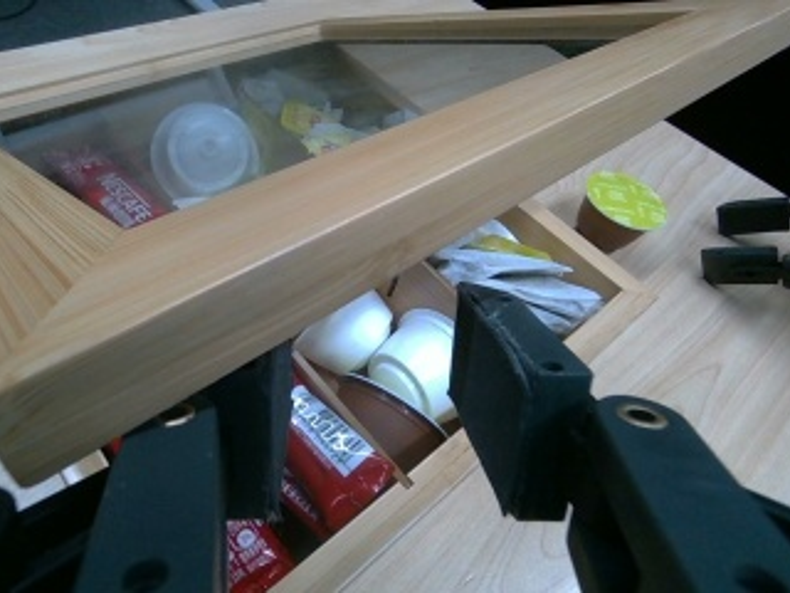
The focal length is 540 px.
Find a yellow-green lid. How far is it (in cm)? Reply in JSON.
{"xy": [623, 198], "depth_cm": 33.3}
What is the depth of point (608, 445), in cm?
6.3
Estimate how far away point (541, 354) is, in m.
0.076
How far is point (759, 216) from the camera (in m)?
0.367
